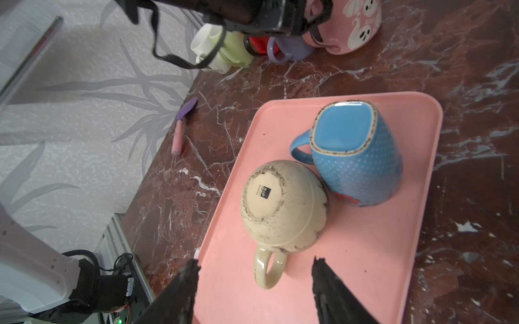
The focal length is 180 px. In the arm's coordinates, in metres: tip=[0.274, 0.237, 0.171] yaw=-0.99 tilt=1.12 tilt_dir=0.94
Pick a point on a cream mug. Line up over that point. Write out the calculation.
Cream mug: at (280, 207)
Spot straight below the gripper: (333, 272)
Gap right in the image ≈ -0.015 m
Gap up in the image ≈ 0.050 m
Image right, in the arm's axes = (cos(yaw), sin(yaw)) = (cos(-0.99), sin(-0.99)) = (0.549, -0.836)
Image up, in the arm's axes = (-sin(yaw), cos(yaw)) = (0.836, 0.549)
Move = gap right × image right + gap up × image up = -0.015 × (0.549, -0.836) + 0.050 × (0.836, 0.549) = (0.034, 0.040) m
New position = tip + move = (0.274, 0.237) + (0.034, 0.040) = (0.308, 0.277) m
Length of the move = √(0.034² + 0.040²) = 0.052 m
Lined up already (within 0.02 m)? 0.052 ≥ 0.02, so no
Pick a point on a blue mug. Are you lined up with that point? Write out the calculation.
Blue mug: at (356, 168)
Spot straight below the gripper: (333, 272)
Gap right in the image ≈ 0.057 m
Gap up in the image ≈ 0.067 m
Image right, in the arm's axes = (cos(yaw), sin(yaw)) = (cos(-0.99), sin(-0.99)) = (0.549, -0.836)
Image up, in the arm's axes = (-sin(yaw), cos(yaw)) = (0.836, 0.549)
Move = gap right × image right + gap up × image up = 0.057 × (0.549, -0.836) + 0.067 × (0.836, 0.549) = (0.087, -0.011) m
New position = tip + move = (0.274, 0.237) + (0.087, -0.011) = (0.361, 0.226) m
Length of the move = √(0.087² + (-0.011)²) = 0.088 m
Lined up (within 0.02 m)? 0.088 ≥ 0.02, so no
